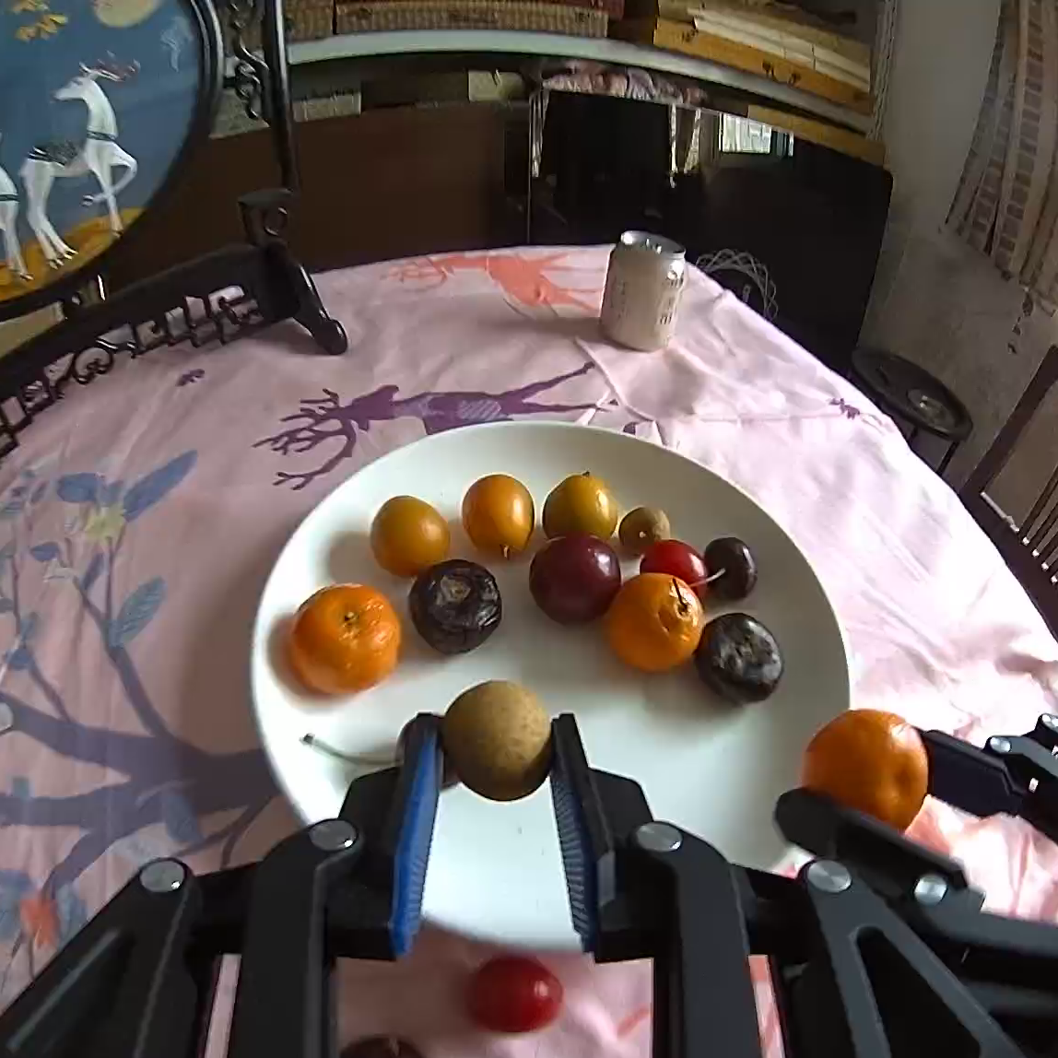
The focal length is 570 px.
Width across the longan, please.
22 mm
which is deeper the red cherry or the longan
the red cherry
